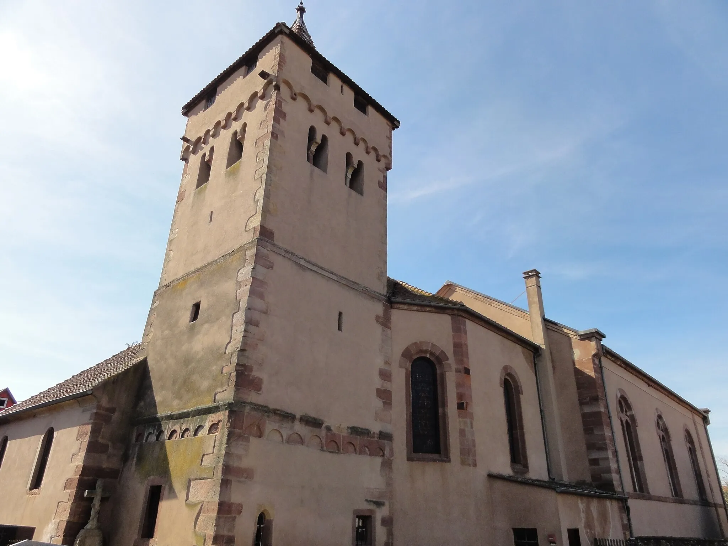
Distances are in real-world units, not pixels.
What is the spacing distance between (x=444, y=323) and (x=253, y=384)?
592cm

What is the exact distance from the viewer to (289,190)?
12.7 meters

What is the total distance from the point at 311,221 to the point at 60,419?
7678mm

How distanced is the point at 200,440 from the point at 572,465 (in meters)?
11.6

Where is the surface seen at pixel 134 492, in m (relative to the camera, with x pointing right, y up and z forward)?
(-4.68, -4.48, 10.86)

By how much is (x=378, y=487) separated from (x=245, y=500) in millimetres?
3423

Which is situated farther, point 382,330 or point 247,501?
point 382,330

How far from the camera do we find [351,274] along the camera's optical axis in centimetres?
1346

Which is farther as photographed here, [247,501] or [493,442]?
[493,442]

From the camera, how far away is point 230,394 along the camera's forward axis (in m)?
9.80

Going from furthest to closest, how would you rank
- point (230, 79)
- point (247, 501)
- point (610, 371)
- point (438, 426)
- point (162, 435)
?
point (610, 371), point (230, 79), point (438, 426), point (162, 435), point (247, 501)

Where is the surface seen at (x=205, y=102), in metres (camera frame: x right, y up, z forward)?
(-4.90, 5.27, 16.44)

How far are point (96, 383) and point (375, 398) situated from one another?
6274mm

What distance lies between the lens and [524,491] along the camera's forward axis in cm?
1263

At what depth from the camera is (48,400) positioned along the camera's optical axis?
13.3 meters

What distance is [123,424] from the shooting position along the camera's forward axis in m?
12.0

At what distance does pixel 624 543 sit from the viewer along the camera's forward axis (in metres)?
13.9

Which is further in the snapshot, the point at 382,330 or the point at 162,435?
the point at 382,330

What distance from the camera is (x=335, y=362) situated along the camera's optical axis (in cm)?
1191

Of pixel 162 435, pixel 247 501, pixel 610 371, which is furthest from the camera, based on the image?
pixel 610 371

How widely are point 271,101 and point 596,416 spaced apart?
13.1 metres

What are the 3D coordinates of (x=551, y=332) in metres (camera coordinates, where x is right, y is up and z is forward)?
(6.32, -1.99, 17.95)

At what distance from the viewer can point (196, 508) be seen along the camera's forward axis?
9250 millimetres
